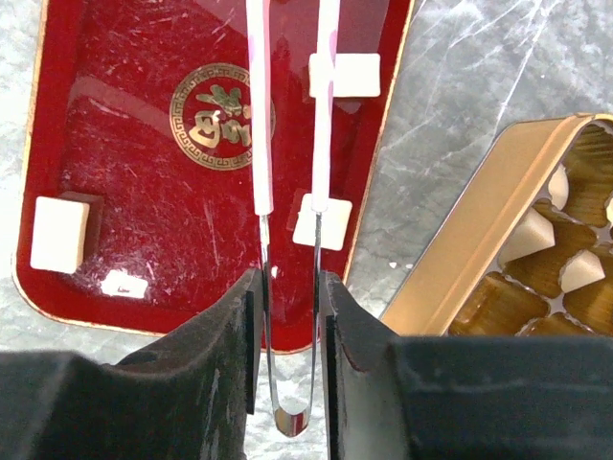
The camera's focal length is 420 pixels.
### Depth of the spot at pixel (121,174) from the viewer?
Around 220 mm

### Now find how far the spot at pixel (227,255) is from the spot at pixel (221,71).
Around 99 mm

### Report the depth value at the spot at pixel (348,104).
Around 229 mm

